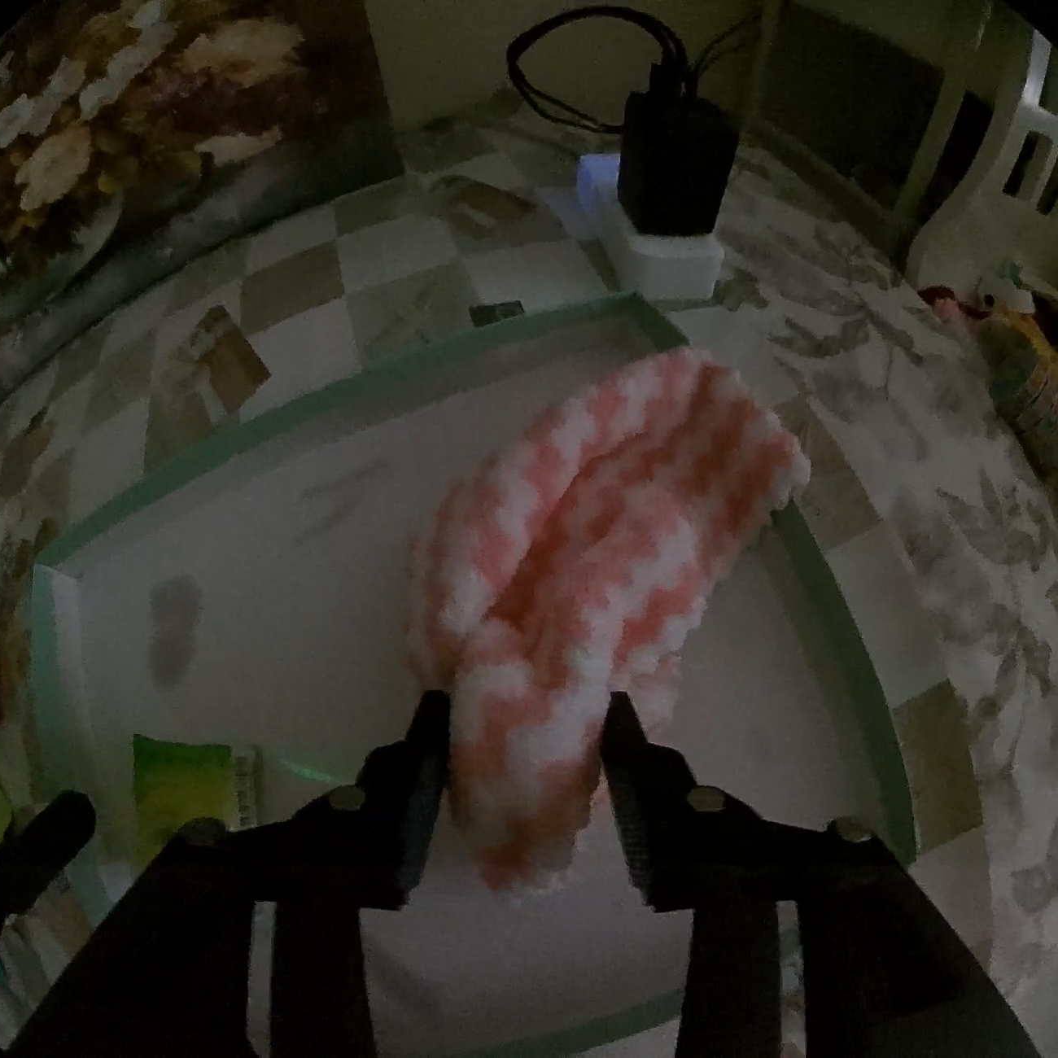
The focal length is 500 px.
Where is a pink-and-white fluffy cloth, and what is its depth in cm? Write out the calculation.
Location: (585, 554)
Edges: (438, 510), (678, 674)
Size in pixels = √((678 - 438)² + (674 - 510)²) = 291 px
True size ≈ 8.5 cm
Depth = focal length · true size / size in pixels = 500 · 8.5 / 291 = 14.6 cm
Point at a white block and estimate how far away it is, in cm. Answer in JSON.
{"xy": [670, 266], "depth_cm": 18.8}
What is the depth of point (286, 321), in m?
0.21
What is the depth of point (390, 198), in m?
0.24
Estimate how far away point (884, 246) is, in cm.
22.8
